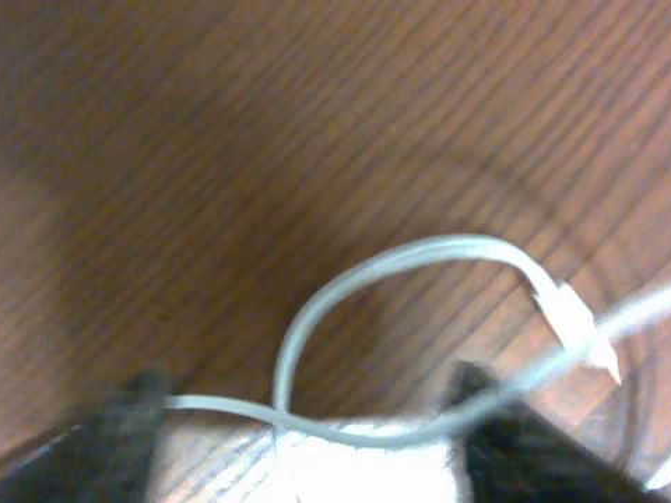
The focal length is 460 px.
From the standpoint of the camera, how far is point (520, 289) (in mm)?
127

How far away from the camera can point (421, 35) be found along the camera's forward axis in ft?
0.407

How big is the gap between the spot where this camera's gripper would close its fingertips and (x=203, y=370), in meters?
0.035

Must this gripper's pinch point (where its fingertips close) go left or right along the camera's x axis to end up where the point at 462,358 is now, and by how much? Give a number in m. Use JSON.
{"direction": "right", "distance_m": 0.041}

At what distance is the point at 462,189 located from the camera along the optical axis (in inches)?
4.94

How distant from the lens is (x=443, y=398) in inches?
4.92

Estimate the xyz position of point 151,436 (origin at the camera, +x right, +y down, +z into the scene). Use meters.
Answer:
(-0.037, 0.037, 0.087)

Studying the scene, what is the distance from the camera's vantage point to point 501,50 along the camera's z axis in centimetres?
12.7

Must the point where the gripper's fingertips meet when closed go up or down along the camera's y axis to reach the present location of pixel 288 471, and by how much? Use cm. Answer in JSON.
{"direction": "down", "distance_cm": 2.4}

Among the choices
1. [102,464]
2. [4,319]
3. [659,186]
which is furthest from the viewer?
[659,186]

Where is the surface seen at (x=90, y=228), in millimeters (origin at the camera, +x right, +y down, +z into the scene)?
(-64, -6, 113)

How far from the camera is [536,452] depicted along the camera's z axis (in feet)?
0.221

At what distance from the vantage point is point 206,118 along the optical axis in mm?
117

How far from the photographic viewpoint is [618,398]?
131 millimetres

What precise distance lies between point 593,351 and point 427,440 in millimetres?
52

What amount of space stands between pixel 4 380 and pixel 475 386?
115mm

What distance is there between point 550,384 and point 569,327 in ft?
0.055

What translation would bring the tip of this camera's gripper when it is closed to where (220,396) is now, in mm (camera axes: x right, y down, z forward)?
(-23, 4, 23)

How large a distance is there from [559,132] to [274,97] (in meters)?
0.079

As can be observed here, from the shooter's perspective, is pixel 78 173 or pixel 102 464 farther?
pixel 78 173

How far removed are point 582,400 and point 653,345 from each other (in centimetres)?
2.5

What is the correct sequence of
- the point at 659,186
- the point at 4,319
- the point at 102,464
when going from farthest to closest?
the point at 659,186 → the point at 4,319 → the point at 102,464

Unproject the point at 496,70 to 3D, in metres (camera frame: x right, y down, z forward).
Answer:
(0.044, -0.049, 0.127)

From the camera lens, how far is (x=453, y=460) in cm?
12.5

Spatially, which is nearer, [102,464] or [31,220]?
[102,464]
